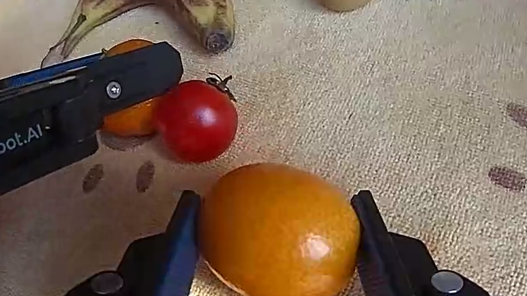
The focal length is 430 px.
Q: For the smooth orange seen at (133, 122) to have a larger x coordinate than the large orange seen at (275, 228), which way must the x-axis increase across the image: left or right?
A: left
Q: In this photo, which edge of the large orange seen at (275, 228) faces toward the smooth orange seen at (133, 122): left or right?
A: left
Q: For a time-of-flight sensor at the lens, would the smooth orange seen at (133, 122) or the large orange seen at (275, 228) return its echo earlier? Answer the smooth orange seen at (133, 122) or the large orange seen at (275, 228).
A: the large orange
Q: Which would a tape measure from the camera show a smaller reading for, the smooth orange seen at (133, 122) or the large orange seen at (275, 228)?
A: the large orange
